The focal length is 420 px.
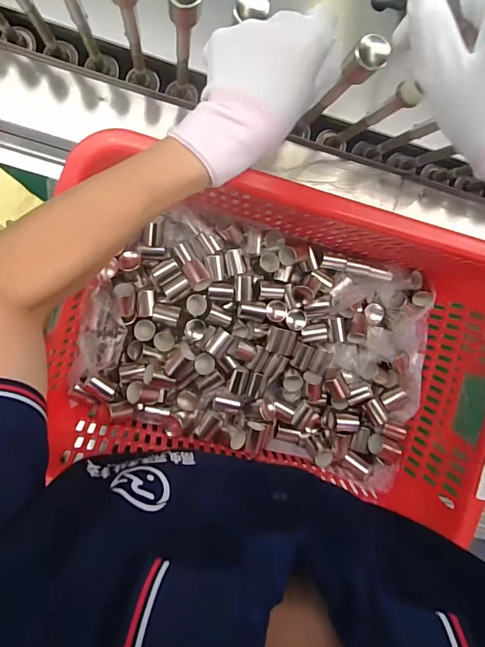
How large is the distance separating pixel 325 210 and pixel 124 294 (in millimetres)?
261

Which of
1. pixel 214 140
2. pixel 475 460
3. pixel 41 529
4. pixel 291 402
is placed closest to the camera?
pixel 41 529

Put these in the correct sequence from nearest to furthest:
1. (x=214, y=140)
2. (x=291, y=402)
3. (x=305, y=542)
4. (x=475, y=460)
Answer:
(x=305, y=542) < (x=214, y=140) < (x=475, y=460) < (x=291, y=402)

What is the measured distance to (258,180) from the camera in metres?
0.425

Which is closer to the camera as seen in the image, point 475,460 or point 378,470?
point 475,460

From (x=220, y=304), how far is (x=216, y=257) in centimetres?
6.8

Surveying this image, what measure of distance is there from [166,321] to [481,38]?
418mm

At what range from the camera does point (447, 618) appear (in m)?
0.224

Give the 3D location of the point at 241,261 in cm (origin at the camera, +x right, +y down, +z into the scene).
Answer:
(-0.3, -8.3, 54.3)

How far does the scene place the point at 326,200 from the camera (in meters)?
0.424

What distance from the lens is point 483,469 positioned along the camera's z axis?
0.501 m

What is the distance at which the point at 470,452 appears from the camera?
517mm

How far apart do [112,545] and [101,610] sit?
0.099ft

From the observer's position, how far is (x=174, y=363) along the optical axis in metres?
0.527

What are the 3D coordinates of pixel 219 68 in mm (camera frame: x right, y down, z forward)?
(-16, -180, 273)

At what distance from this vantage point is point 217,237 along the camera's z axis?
1.737 feet

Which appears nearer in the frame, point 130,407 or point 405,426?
point 130,407

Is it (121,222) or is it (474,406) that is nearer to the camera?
(121,222)

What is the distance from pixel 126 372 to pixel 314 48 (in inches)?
16.91

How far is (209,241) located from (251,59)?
27.6cm

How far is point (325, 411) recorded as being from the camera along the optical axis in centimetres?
62.3

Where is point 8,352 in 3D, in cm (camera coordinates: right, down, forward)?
(-14.9, 1.7, 26.2)

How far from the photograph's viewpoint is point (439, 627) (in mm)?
224
